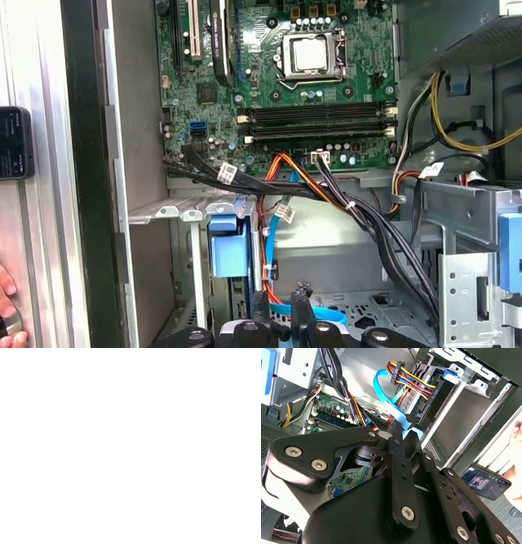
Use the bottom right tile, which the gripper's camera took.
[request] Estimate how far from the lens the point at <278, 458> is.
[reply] ~2.5 in
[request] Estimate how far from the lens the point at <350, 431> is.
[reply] ~4.1 in
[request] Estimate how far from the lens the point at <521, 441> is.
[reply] ~14.5 in
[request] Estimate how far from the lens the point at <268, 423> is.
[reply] ~12.5 in
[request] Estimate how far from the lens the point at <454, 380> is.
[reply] ~6.8 in
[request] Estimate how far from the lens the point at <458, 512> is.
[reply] ~3.0 in
